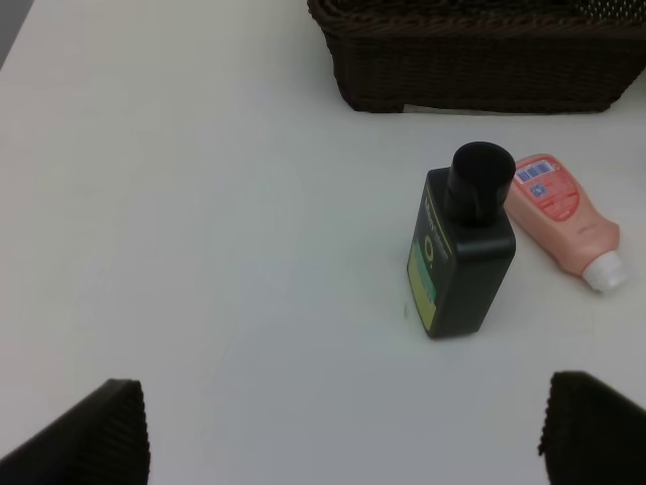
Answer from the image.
* **depth of the bottle at x=462, y=253:** 13.0 in
* **depth of the point at x=388, y=211:** 18.5 in
* **depth of the point at x=546, y=210:** 17.1 in
* **depth of the point at x=304, y=380:** 15.2 in
* **depth of the point at x=431, y=265:** 14.6 in
* **depth of the point at x=232, y=118:** 20.6 in
